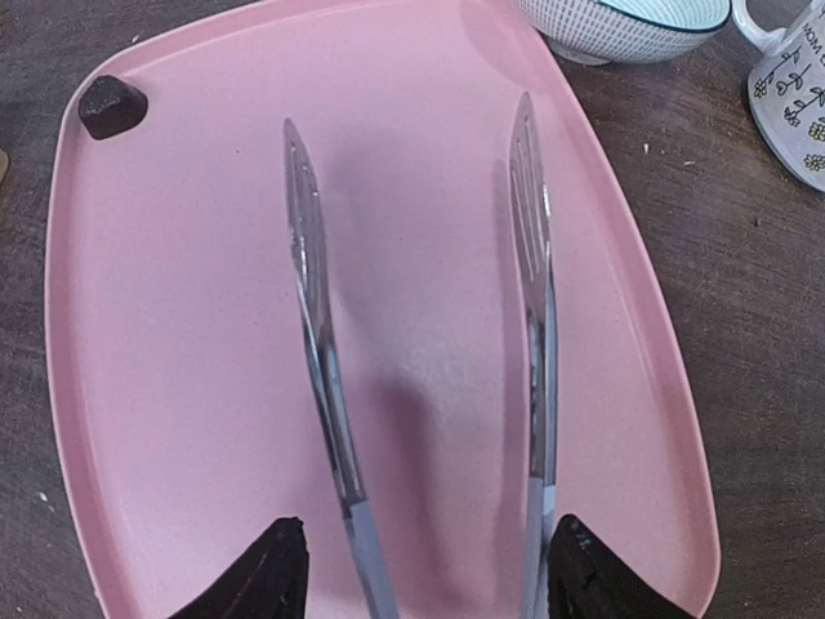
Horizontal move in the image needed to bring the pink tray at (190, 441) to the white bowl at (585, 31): right.
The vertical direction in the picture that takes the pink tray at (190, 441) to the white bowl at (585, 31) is up.
